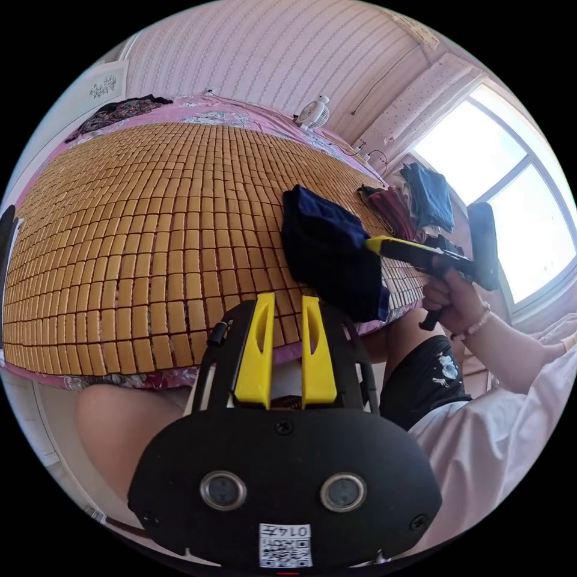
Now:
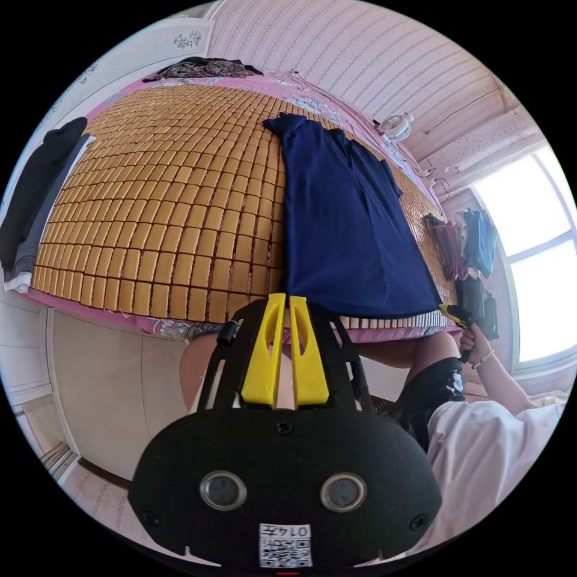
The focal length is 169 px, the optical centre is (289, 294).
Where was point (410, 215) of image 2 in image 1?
[335, 191]
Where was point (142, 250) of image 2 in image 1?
moved
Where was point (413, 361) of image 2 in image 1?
[388, 352]
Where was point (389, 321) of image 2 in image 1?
hidden
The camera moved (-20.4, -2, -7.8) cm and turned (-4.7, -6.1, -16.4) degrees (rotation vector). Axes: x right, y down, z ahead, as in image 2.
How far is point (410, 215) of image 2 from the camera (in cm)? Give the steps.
In image 1: (335, 191)
Lens distortion: too large to triangulate
Estimated depth ≈ 63.2 cm
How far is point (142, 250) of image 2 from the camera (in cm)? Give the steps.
In image 1: it moved, so can't triangulate
Estimated depth ≈ 19.9 cm
